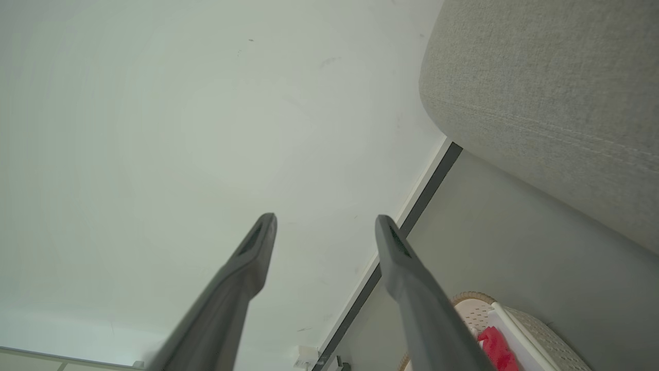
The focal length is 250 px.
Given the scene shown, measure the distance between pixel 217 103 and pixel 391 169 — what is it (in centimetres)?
46.5

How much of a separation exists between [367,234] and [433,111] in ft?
1.650

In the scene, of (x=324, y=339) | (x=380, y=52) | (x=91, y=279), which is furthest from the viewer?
(x=324, y=339)

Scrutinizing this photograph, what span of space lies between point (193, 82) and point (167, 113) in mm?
96

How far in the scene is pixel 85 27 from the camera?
46.0 cm

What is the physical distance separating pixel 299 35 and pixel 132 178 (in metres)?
0.530

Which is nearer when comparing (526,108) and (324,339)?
(526,108)

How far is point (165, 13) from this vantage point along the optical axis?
0.472 m

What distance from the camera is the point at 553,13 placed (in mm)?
165

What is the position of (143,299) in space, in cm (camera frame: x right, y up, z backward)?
(-62.0, -31.8, -81.9)

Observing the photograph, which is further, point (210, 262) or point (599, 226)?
point (210, 262)

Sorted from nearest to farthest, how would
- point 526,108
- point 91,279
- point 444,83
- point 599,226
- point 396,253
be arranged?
point 396,253 < point 526,108 < point 444,83 < point 599,226 < point 91,279

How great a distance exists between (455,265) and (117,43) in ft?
2.931

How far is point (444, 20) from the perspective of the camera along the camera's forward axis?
307 mm

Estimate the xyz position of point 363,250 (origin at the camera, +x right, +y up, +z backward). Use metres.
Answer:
(0.115, -0.152, -0.833)

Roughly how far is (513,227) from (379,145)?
356 millimetres

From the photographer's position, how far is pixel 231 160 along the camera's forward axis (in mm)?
635

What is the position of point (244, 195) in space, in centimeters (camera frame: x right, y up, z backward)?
(-23.0, 2.5, -68.5)

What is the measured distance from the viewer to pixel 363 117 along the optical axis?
62.2cm

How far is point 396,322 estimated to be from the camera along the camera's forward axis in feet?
2.505

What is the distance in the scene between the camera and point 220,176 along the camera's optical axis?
652 millimetres

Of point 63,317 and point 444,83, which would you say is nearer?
point 444,83

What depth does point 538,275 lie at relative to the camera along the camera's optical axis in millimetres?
440
